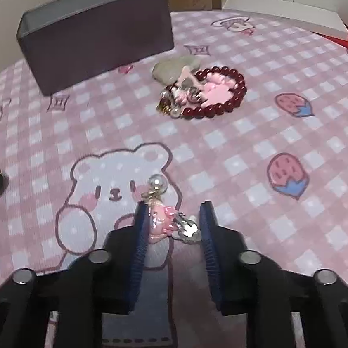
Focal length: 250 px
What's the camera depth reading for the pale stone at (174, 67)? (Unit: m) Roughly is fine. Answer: 0.20
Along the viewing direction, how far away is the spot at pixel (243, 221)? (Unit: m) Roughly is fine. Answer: 0.13
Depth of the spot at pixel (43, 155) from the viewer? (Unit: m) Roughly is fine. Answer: 0.18
